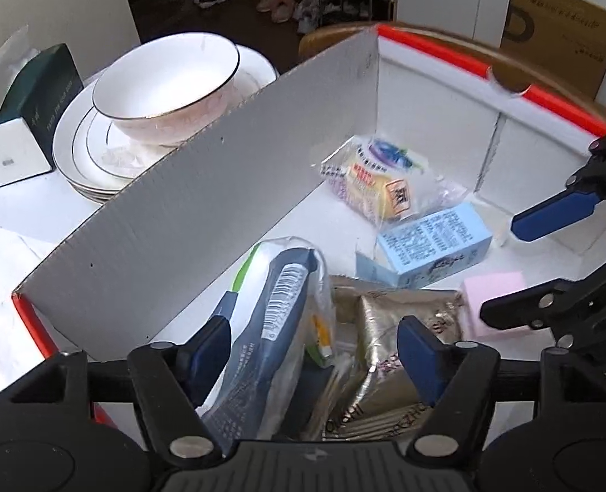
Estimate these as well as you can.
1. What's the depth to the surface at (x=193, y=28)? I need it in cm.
208.5
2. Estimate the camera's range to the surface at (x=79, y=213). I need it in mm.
327
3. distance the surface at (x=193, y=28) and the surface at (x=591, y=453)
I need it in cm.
248.7
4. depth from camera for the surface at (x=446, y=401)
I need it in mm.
74
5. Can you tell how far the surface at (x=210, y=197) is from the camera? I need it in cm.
23.2
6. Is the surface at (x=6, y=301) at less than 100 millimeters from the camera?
no
